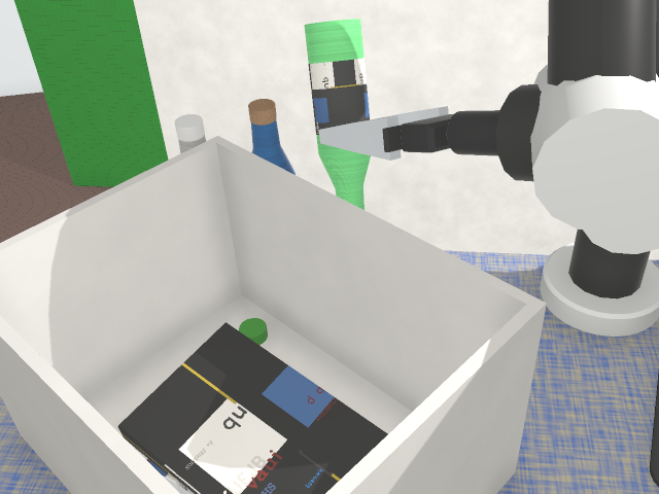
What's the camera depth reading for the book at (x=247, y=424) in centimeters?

61.6

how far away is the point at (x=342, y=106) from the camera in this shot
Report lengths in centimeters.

75.9

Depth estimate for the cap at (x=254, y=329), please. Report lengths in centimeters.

83.2

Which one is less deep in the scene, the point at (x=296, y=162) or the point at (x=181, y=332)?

point at (x=181, y=332)

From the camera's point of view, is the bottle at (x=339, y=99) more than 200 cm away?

no

